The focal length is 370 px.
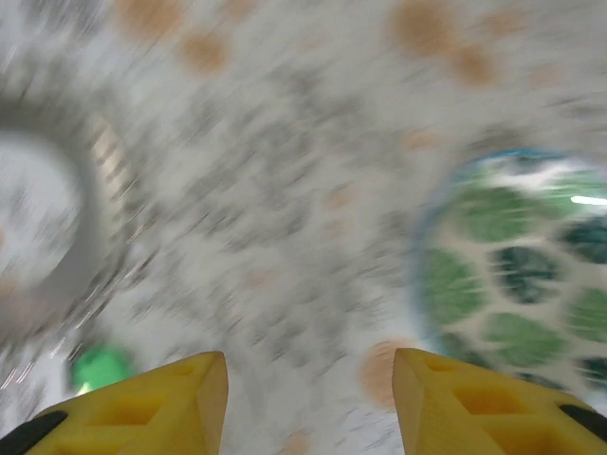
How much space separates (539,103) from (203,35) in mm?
222

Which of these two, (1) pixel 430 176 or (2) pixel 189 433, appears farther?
(1) pixel 430 176

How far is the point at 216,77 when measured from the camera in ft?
0.73

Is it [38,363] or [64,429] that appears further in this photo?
[38,363]

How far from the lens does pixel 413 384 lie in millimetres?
78

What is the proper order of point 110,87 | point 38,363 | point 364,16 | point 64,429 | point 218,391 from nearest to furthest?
point 64,429 < point 218,391 < point 38,363 < point 110,87 < point 364,16

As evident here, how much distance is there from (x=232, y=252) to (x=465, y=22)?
215 millimetres

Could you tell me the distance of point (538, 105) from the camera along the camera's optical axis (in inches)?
9.64

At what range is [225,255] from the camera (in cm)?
20.9

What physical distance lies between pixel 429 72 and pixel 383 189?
85mm

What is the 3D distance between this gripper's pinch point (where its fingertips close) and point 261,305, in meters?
0.12

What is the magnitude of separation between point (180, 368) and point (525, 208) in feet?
0.66

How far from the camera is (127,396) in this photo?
0.231 feet

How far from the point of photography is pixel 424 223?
225 mm

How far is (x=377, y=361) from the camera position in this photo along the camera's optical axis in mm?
212

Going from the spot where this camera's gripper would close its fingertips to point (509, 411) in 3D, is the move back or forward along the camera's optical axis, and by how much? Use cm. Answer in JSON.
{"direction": "back", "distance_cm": 2.5}

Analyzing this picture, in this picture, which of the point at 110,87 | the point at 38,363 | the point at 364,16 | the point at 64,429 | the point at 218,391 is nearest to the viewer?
the point at 64,429

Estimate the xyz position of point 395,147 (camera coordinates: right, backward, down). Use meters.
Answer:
(0.055, -0.229, -0.049)

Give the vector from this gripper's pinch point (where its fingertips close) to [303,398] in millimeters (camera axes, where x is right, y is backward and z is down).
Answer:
(-3, -112, 60)

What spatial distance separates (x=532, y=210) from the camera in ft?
0.68

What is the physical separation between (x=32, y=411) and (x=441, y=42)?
32.1cm

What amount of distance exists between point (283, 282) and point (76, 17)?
0.20 m

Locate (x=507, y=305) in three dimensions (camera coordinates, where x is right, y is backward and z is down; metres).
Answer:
(0.118, -0.215, 0.046)

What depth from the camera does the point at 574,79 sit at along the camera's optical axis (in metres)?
0.25

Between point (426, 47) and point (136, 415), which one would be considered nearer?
point (136, 415)

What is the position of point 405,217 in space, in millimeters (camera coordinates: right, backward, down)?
(60, -224, -6)

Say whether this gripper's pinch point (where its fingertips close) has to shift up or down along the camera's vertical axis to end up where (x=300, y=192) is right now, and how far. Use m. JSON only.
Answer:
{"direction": "up", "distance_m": 0.056}
